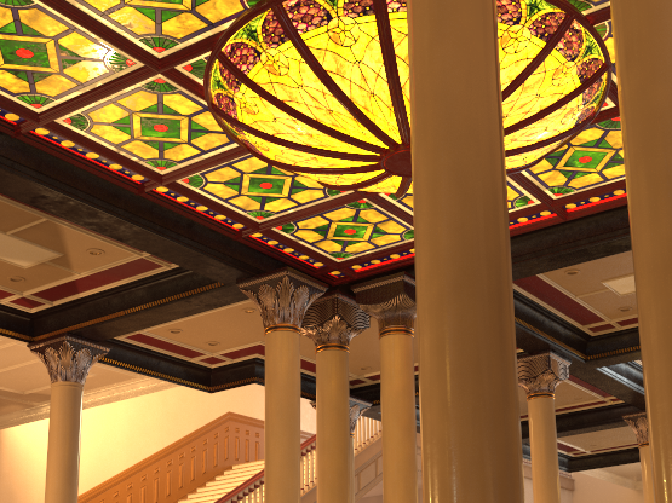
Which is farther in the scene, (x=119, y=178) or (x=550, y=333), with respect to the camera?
(x=550, y=333)

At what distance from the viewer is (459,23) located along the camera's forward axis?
401 cm

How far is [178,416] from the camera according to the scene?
20936 mm

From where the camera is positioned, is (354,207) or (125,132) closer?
(125,132)

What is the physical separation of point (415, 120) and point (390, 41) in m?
3.08

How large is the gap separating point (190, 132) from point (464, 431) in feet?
18.8

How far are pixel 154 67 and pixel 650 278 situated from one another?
5.26m

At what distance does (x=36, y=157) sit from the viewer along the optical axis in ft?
29.1

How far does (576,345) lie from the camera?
44.7 ft

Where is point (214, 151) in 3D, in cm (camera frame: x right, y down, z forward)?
(-99, -79, 901)

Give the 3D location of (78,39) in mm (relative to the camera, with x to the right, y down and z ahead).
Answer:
(-1719, -1388, 7563)

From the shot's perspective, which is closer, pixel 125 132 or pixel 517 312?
pixel 125 132

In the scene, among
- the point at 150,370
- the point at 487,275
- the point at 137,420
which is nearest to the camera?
the point at 487,275

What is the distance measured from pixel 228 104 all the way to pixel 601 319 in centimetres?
693

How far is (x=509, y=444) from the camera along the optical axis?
11.3 ft

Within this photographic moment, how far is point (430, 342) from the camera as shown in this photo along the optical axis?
3.61 m

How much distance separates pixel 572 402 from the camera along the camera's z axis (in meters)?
17.1

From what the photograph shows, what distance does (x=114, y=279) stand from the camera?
11.7 metres

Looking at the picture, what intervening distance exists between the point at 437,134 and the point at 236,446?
18.8 m

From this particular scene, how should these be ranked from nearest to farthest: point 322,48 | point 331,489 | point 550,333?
point 322,48
point 331,489
point 550,333

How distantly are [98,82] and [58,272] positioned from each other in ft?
12.7

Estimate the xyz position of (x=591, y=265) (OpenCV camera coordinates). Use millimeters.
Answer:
(2807, 141, 11449)

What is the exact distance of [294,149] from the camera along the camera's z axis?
7969mm
